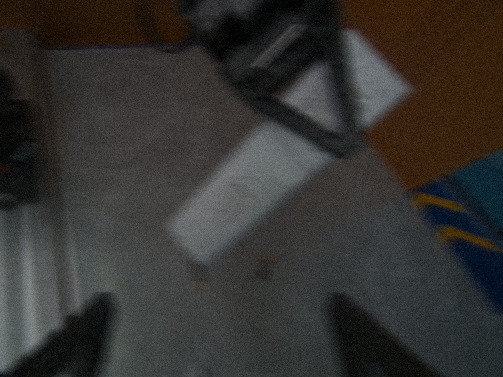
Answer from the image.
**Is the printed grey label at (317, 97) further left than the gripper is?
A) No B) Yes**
A) No

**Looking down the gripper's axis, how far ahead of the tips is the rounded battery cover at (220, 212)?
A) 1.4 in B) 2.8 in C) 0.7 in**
B) 2.8 in

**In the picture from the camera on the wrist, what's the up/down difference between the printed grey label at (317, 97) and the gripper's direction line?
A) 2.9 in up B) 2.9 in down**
A) 2.9 in up

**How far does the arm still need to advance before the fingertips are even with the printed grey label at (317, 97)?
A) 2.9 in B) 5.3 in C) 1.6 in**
A) 2.9 in

